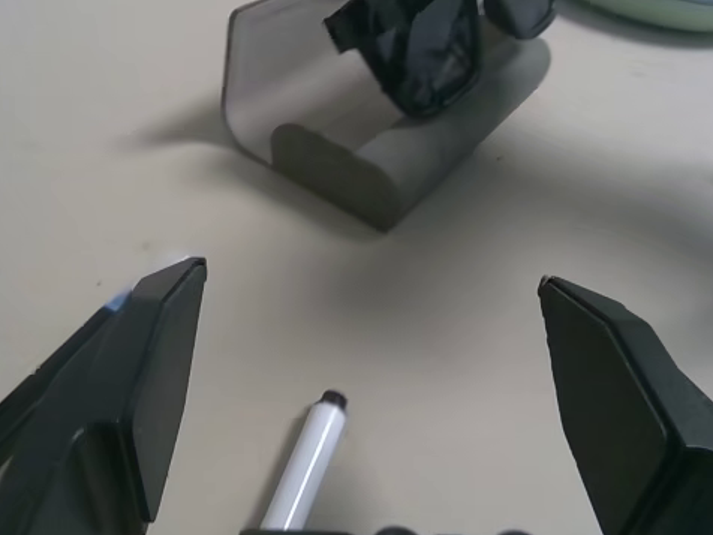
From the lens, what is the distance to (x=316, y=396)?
0.173 m

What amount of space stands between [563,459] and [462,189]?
0.121 m

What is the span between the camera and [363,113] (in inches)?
9.92

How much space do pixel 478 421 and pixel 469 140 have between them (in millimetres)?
131

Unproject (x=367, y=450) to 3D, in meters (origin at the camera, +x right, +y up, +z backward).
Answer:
(0.003, -0.050, -0.164)

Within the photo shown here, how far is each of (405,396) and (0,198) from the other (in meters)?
0.161

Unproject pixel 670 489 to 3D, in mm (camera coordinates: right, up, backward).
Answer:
(43, -31, -84)

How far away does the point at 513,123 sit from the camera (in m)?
0.300

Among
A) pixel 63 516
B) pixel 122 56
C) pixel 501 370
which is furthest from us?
pixel 122 56

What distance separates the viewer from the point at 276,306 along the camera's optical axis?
7.62 inches

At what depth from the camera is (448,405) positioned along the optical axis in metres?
0.178

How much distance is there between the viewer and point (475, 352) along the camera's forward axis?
0.194 metres

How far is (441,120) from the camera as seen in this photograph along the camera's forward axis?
9.53 inches

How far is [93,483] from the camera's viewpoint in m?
0.078

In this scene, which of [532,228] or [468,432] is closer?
[468,432]

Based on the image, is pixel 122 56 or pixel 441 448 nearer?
pixel 441 448

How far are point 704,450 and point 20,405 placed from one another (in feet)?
0.510

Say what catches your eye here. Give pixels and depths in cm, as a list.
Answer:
- black sunglasses [444, 23]: 22.1 cm
